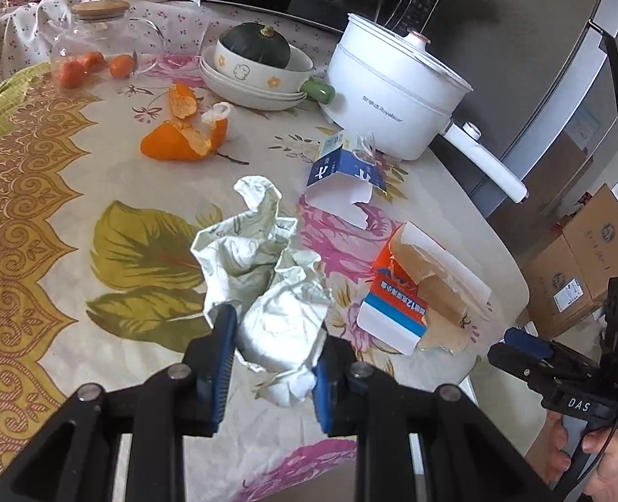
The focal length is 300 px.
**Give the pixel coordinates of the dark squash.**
<258, 56>

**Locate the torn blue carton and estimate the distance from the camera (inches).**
<340, 167>, 11.2 inches

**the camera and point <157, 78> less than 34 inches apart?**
Yes

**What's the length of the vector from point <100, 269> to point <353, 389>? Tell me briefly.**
The distance is about 7.7 inches.

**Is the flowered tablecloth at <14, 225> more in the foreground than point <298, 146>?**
Yes

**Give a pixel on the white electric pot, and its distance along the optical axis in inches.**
<389, 89>, 14.3 inches

